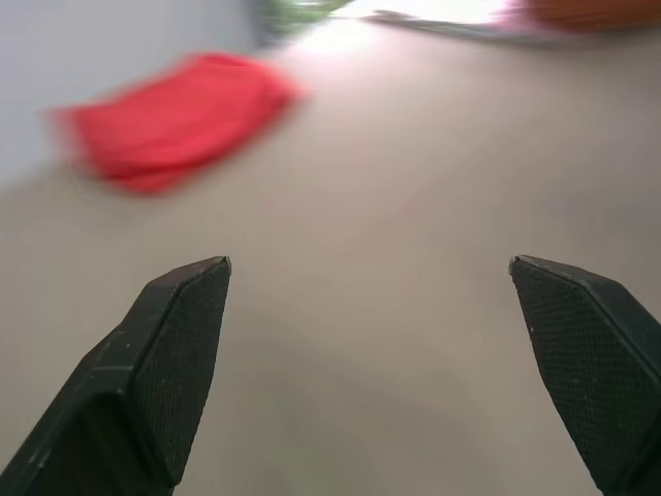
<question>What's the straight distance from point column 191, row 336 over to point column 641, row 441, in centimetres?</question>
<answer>7.5 centimetres</answer>
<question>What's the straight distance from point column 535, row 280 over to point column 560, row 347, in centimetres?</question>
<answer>1.6 centimetres</answer>
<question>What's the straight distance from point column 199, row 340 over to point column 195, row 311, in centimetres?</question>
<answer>0.6 centimetres</answer>
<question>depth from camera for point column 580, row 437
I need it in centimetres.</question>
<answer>7.3 centimetres</answer>
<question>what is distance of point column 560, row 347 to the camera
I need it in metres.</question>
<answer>0.080 metres</answer>
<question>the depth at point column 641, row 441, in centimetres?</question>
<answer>6.0 centimetres</answer>
